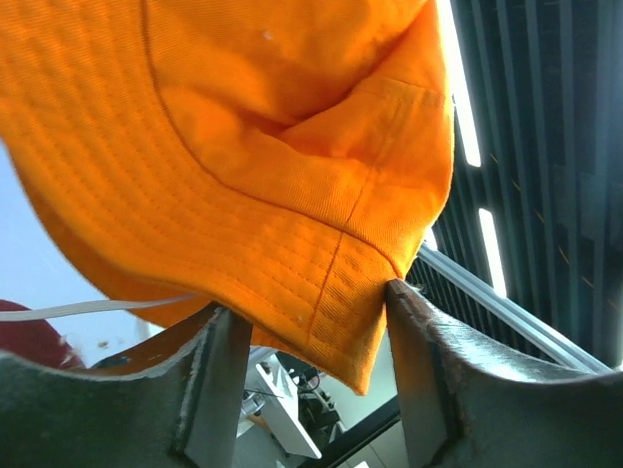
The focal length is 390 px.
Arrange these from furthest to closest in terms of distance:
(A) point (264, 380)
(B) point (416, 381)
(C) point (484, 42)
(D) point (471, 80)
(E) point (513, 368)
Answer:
(D) point (471, 80), (C) point (484, 42), (A) point (264, 380), (B) point (416, 381), (E) point (513, 368)

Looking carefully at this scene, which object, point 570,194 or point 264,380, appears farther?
point 570,194

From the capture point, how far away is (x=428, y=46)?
0.146 meters

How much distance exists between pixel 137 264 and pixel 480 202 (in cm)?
307.2

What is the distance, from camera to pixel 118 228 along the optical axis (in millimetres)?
126

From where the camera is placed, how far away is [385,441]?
4092mm

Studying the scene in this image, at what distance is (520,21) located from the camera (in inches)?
72.32

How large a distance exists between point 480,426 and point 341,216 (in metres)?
0.081

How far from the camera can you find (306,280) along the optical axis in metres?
0.123

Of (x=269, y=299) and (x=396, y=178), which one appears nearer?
(x=269, y=299)

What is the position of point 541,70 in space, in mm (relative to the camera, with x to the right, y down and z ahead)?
(1124, -799, 1873)

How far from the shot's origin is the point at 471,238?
3.266 m

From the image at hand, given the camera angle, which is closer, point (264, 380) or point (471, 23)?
point (264, 380)

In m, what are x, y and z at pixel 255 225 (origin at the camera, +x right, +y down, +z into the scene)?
(-0.018, -0.003, 0.130)

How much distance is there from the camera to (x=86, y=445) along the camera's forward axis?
0.050 metres

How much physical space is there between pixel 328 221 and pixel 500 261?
3.271m

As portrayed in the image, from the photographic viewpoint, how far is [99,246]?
0.123m

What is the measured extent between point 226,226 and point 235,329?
35 mm

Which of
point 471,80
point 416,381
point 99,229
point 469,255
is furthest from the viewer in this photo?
point 469,255

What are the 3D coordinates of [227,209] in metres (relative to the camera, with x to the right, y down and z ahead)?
(-0.029, -0.008, 0.135)

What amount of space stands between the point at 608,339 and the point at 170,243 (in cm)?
317.6

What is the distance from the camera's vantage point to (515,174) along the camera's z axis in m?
2.414

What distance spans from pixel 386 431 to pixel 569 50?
12.607 ft
